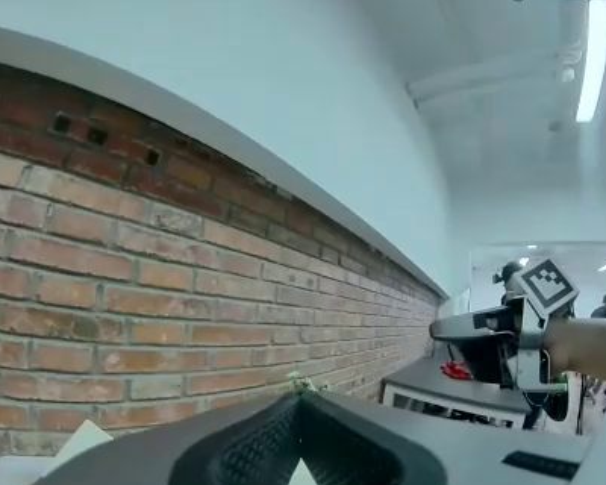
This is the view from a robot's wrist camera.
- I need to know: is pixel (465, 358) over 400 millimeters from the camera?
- No
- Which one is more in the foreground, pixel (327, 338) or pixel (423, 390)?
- Pixel (327, 338)
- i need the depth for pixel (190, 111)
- 372 millimeters
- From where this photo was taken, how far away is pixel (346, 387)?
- 862 millimeters
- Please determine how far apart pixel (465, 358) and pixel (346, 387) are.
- 770 millimeters
